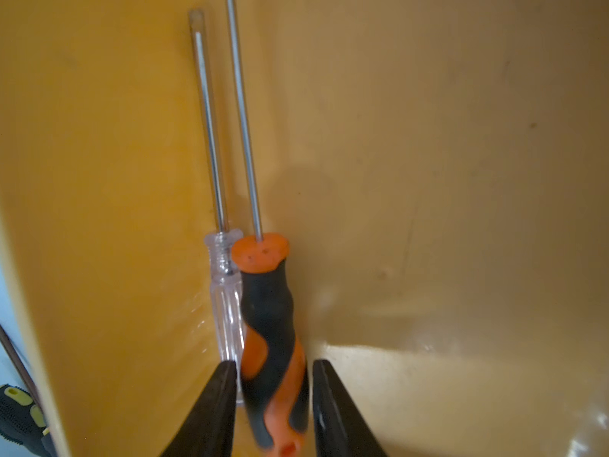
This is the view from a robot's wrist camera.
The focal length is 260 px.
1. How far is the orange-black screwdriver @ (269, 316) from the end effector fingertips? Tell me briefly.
Right now, the orange-black screwdriver @ (269, 316) is 27 mm from the gripper tips.
